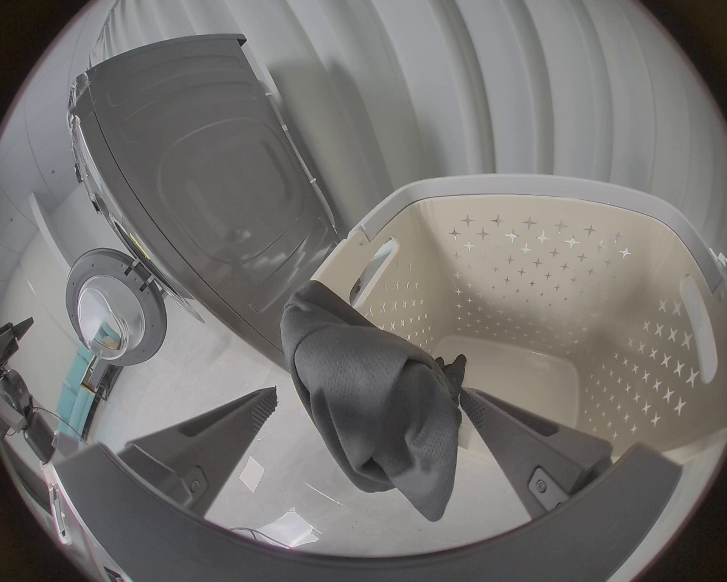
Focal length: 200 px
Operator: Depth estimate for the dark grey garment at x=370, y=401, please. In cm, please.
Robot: Somewhere near 7.3 cm.
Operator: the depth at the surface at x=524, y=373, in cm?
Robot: About 30.6 cm from the camera.
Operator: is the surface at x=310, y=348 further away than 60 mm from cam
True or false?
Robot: true
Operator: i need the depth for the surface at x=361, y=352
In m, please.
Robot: About 0.087 m.
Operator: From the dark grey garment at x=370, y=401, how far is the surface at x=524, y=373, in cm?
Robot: I get 41.0 cm.
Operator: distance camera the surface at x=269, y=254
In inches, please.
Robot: I'd estimate 14.6 in.
